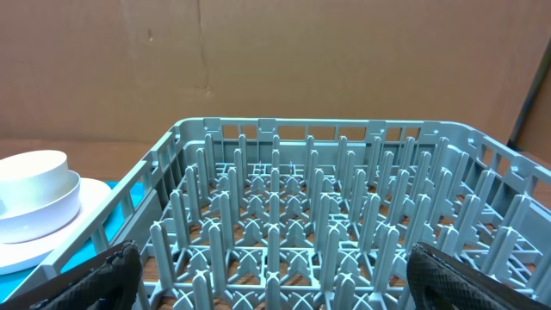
To center the gripper on the bowl near column 35, row 184, go left or right? Reply in plain English. -> Should be left.
Going 50 centimeters along the direction the fingers point: short of the bowl near column 35, row 184 still? Return a boolean. -> false
